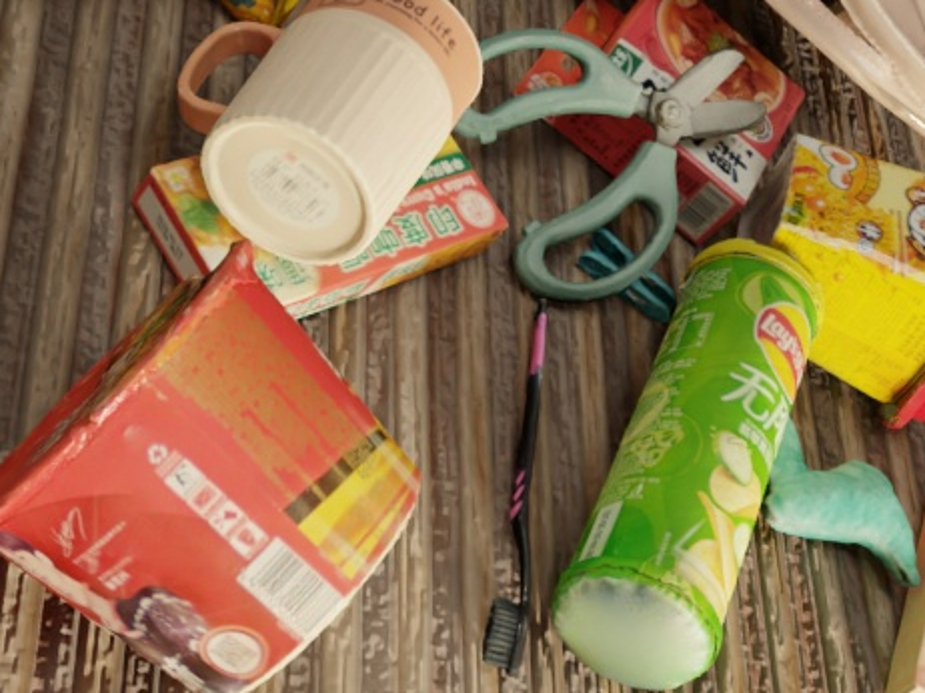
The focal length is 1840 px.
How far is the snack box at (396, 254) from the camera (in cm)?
80.8
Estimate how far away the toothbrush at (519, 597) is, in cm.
79.6
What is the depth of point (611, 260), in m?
0.894
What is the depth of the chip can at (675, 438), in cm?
81.8
